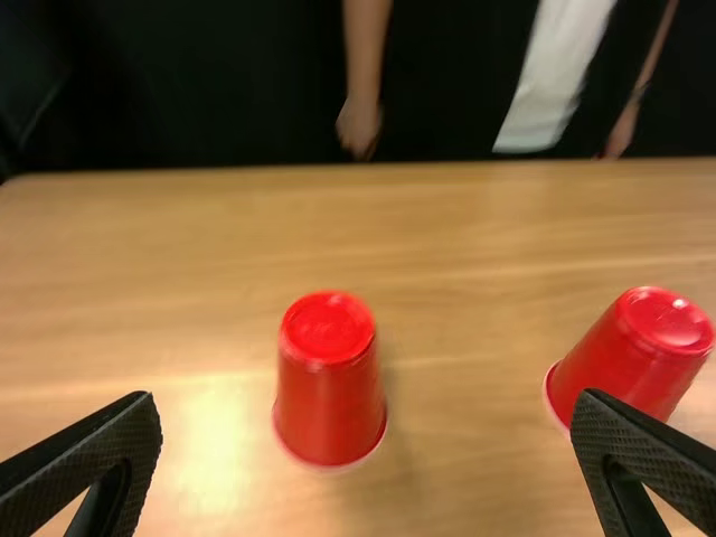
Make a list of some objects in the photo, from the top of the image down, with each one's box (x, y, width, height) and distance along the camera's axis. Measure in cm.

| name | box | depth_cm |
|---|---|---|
| red plastic cup | [545, 286, 169, 141] | 29.1 |
| red plastic cup | [273, 292, 114, 175] | 28.6 |

